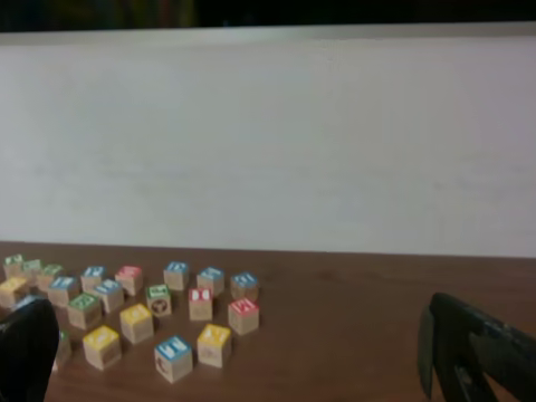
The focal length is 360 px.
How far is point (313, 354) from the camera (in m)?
0.419
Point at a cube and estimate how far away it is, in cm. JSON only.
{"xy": [173, 362], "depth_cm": 37.6}
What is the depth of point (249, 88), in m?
0.572
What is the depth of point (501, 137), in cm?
56.2
